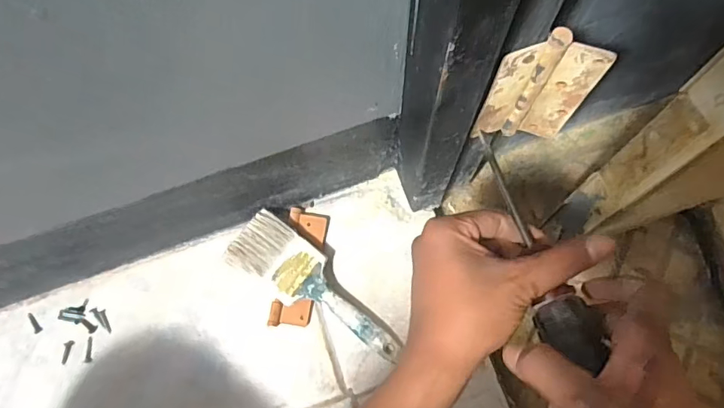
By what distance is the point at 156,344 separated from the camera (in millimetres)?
495

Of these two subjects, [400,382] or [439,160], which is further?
[439,160]

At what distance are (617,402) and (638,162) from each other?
0.574ft

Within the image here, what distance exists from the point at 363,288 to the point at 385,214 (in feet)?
0.272

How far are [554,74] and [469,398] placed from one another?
1.032 feet

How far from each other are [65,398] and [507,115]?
1.644ft

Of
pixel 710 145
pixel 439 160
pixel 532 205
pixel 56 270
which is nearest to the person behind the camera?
pixel 710 145

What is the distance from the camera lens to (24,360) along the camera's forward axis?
49.4cm

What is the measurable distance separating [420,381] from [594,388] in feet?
0.321

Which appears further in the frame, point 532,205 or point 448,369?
point 532,205

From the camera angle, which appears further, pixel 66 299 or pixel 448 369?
pixel 66 299

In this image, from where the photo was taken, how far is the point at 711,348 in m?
0.498

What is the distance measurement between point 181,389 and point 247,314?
0.099 m

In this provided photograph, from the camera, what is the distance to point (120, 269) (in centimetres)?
51.6

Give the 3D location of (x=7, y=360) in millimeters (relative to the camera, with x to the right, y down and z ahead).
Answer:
(-363, 161, 494)

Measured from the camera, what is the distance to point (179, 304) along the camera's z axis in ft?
1.649

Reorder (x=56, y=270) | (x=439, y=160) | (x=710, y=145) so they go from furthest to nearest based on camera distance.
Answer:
1. (x=56, y=270)
2. (x=439, y=160)
3. (x=710, y=145)

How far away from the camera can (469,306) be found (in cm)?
30.4

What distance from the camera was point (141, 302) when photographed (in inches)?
19.90

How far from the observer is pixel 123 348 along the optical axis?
19.46 inches

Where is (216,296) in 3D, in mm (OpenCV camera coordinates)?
(-150, 95, 497)

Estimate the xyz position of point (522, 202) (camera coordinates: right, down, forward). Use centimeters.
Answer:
(18.7, -0.1, 56.0)

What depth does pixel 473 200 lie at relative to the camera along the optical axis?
554mm
